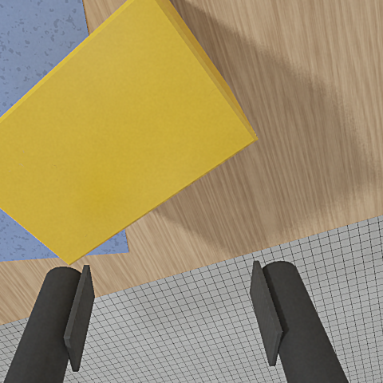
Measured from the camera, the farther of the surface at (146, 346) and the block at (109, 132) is the surface at (146, 346).
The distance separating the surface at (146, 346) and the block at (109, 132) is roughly 133.4 cm.
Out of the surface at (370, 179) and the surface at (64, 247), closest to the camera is the surface at (64, 247).
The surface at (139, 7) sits 8.3 cm from the camera.
